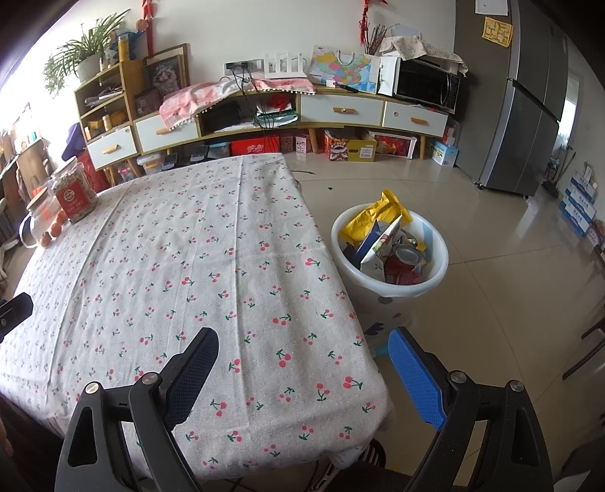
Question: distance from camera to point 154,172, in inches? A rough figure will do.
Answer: Approximately 45 inches.

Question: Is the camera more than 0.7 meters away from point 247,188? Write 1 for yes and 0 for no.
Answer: 0

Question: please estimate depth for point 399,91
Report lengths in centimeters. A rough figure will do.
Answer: Approximately 93 centimeters.

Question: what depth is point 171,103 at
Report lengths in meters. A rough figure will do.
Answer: Approximately 0.87 meters.

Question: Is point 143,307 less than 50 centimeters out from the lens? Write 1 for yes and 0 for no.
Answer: 1

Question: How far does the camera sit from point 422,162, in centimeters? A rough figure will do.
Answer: Approximately 133 centimeters.

